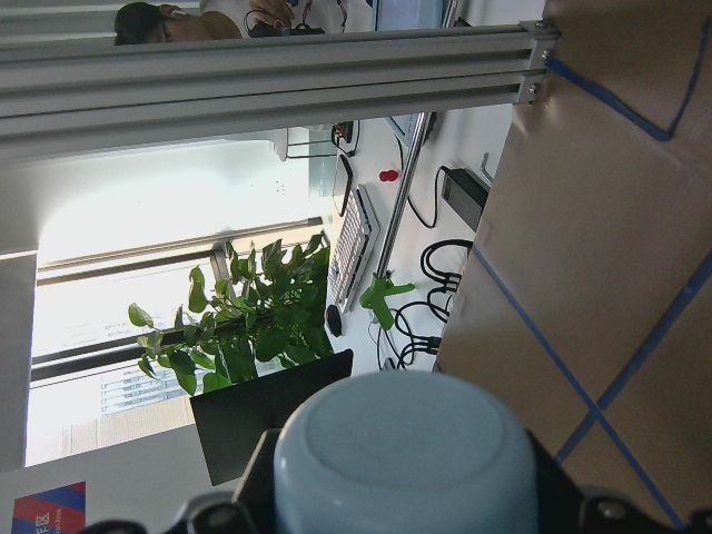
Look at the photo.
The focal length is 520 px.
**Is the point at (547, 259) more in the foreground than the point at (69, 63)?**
no

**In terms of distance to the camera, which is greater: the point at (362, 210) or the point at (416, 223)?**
the point at (362, 210)

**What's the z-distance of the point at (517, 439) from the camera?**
12.2 centimeters

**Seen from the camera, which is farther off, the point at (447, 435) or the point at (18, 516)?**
the point at (18, 516)

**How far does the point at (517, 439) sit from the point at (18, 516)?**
283.0 centimeters

